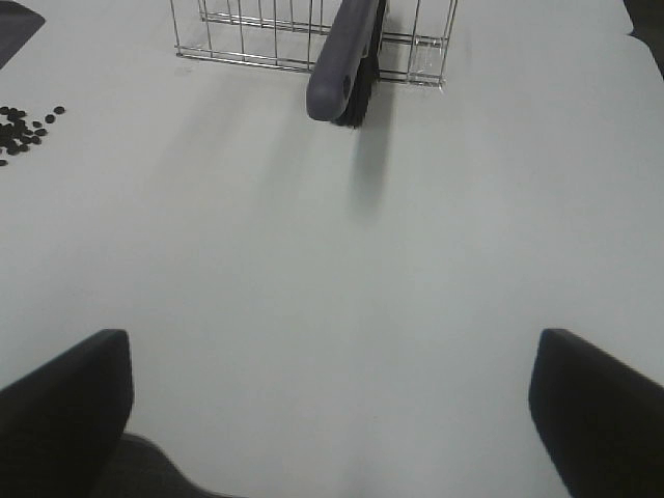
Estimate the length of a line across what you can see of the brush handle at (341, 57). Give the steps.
Physical span: about 2.8 cm
Opposite edges: (321, 50), (358, 64)
Span in pixels = sqrt((358 - 321)^2 + (64 - 50)^2) = 40 px
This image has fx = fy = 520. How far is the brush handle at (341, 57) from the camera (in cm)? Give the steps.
Depth = focal length * physical span / span in pixels = 520 * 2.8 / 40 = 36.4 cm
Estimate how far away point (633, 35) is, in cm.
64.7
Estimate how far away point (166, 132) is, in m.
0.499
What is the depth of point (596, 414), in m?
0.095
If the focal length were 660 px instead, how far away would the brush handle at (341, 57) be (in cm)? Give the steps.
Depth = focal length * physical span / span in pixels = 660 * 2.8 / 40 = 46.2 cm
